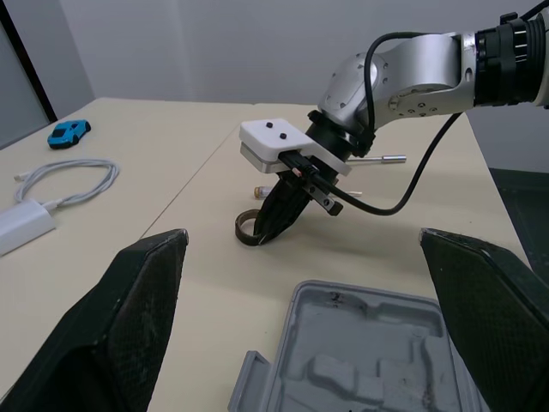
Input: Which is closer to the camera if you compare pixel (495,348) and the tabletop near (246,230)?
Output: Pixel (495,348).
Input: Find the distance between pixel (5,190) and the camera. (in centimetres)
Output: 49.4 centimetres.
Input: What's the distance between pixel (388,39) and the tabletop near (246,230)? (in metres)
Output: 0.230 metres.
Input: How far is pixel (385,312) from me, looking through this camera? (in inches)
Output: 10.4 inches.
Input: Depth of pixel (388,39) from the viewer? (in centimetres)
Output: 27.9 centimetres.
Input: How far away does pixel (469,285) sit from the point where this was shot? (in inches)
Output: 3.1 inches.
